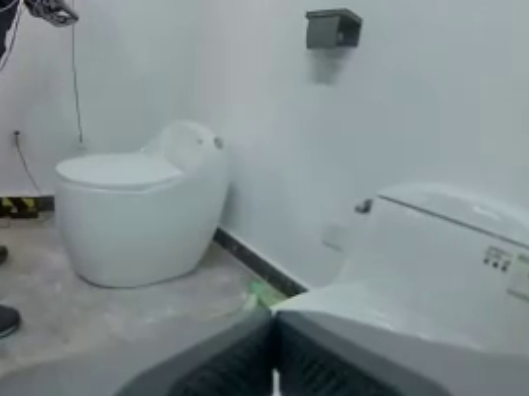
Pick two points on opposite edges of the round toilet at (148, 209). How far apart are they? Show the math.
True size ≈ 63.4 cm
Edges: (63, 239), (228, 182)
Size in the image = √((228 - 63)² + (239 - 182)²) = 175 px
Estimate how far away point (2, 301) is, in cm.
72.5
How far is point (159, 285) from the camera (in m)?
1.06
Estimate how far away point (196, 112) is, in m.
1.65
